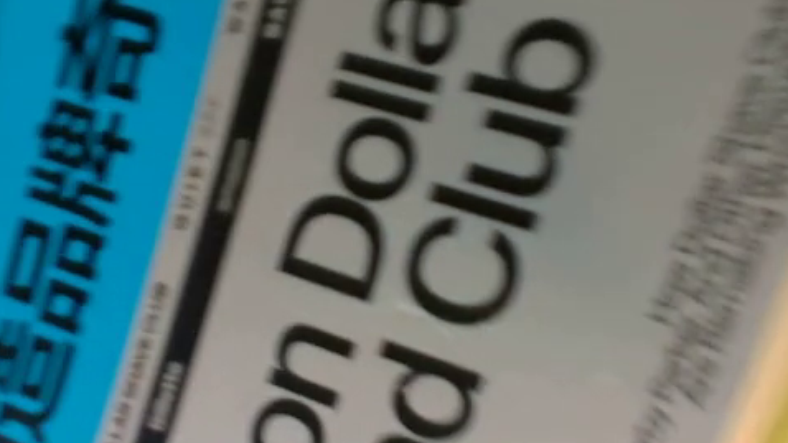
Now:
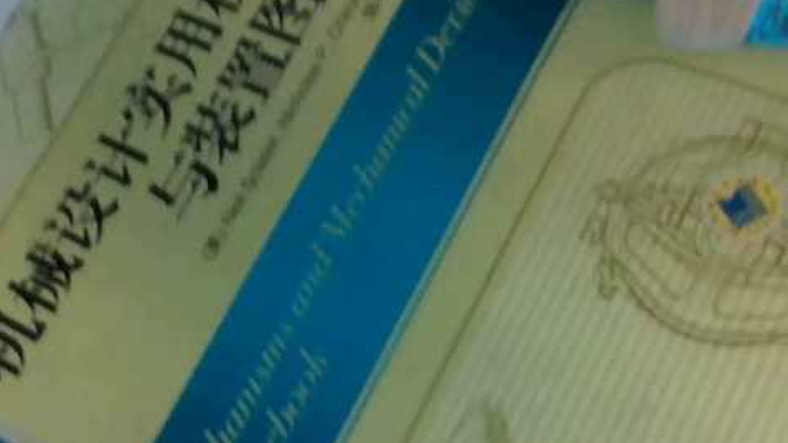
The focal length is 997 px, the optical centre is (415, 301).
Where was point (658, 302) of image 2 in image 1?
out of view
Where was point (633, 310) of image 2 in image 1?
out of view
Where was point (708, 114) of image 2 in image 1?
out of view
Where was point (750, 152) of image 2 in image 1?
out of view
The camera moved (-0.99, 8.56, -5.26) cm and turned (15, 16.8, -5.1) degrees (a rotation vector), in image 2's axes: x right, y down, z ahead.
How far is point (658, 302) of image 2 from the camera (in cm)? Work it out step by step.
Match in image 1: out of view, so can't triangulate
Depth ≈ 23.3 cm
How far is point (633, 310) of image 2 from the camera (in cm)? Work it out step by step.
Match in image 1: out of view, so can't triangulate
Depth ≈ 23.4 cm
